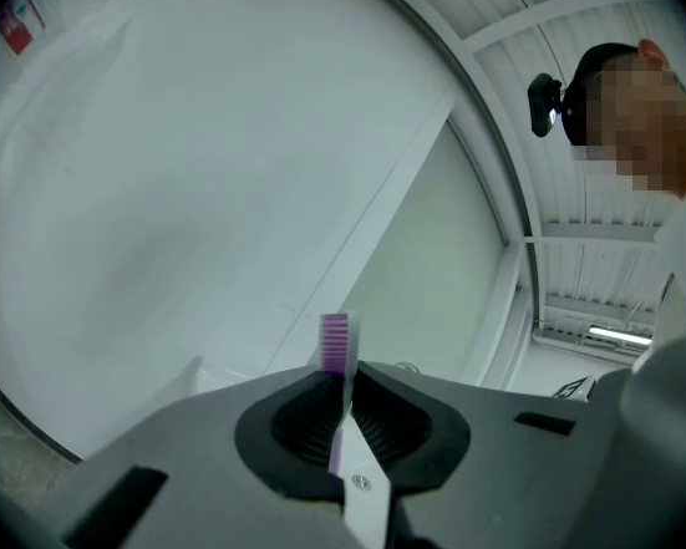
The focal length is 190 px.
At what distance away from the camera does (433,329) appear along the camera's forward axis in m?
1.053

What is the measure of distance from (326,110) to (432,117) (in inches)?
22.90

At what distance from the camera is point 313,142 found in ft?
1.460

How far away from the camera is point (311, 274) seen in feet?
1.577

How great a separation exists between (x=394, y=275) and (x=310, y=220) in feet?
1.674

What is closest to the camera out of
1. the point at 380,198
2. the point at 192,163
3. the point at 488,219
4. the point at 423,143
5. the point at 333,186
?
the point at 192,163

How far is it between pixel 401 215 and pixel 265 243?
2.146 ft

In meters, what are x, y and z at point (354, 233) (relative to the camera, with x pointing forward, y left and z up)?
(0.530, -0.032, 0.118)

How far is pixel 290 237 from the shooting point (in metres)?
0.446

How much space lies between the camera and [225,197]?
36.6 centimetres

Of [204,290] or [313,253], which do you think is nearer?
[204,290]

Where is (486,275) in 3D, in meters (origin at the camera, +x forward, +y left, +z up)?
(1.438, -1.276, -0.016)

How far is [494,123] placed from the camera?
0.989 metres

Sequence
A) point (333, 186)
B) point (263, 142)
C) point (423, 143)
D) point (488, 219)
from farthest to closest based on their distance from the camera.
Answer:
point (488, 219), point (423, 143), point (333, 186), point (263, 142)

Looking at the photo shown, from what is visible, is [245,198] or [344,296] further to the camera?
[344,296]

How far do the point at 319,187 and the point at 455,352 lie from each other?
146.8 centimetres

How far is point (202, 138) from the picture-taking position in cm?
31.7

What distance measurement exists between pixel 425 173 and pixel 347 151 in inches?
25.21

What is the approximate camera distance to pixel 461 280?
1.185 m

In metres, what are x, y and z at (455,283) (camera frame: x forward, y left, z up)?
(1.135, -0.741, -0.060)

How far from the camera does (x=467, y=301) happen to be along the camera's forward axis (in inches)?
49.92

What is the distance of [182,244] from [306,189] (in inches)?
12.63

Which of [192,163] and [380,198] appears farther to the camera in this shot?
[380,198]
